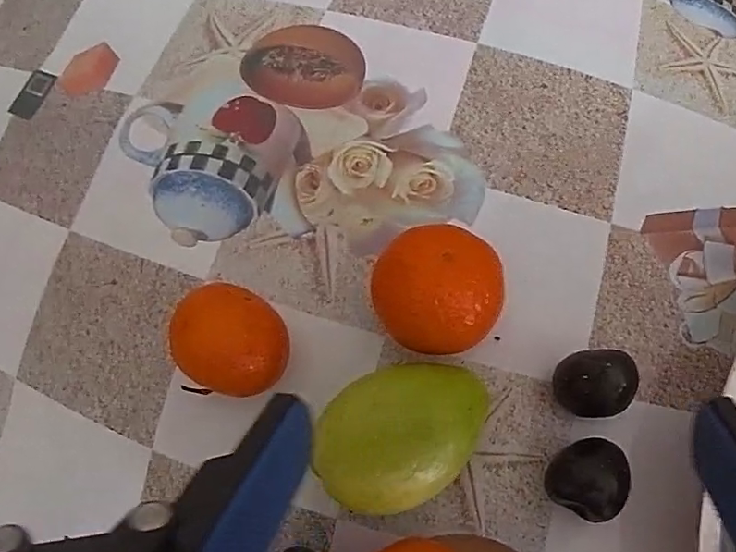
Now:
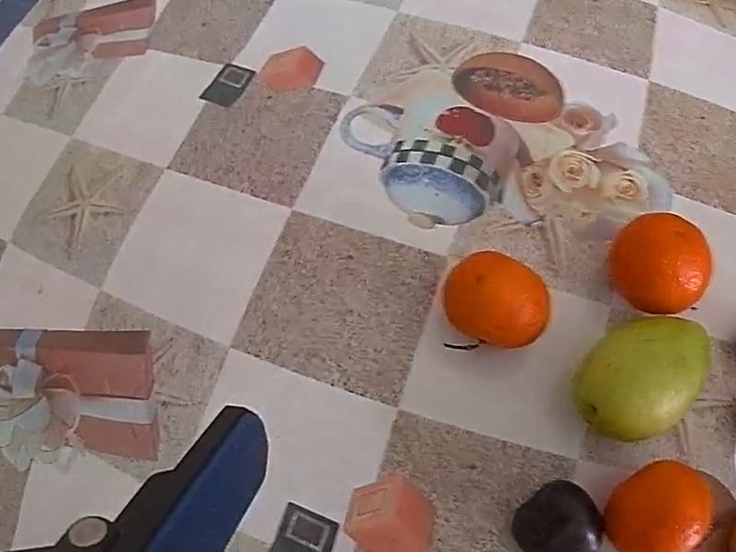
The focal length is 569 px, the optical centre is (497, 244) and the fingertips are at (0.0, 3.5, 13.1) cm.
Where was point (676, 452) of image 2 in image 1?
[458, 517]
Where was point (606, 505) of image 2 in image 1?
out of view
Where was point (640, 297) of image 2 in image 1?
[402, 334]
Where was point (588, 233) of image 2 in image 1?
[368, 244]
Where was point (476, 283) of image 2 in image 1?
[187, 327]
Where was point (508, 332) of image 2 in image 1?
[224, 383]
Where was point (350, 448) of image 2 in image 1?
[111, 488]
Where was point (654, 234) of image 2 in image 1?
[415, 258]
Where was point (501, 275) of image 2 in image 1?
[217, 315]
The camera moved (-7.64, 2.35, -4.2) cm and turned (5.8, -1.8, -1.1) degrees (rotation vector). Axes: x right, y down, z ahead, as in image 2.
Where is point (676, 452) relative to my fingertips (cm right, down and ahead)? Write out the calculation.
Same point in image 1: (458, 517)
Lens distortion: too large to triangulate
Depth by eye ≈ 19.8 cm
Right of the camera ≈ 6.8 cm
Down from the camera ≈ 7.9 cm
Offset = (right, down, depth) - fingertips = (6.8, 7.9, 19.8) - (0.0, 3.5, 13.1) = (6.8, 4.4, 6.7) cm
Would closing now pinch that exact spot? no
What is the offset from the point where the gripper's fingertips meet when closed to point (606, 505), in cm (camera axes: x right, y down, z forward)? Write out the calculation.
Same point in image 1: out of view, so can't triangulate
Depth by eye ≈ 16.9 cm
Right of the camera ≈ 3.5 cm
Down from the camera ≈ 8.5 cm
Offset = (right, down, depth) - fingertips = (3.5, 8.5, 16.9) - (0.0, 3.5, 13.1) = (3.5, 5.0, 3.8) cm
Would closing now pinch that exact spot? no
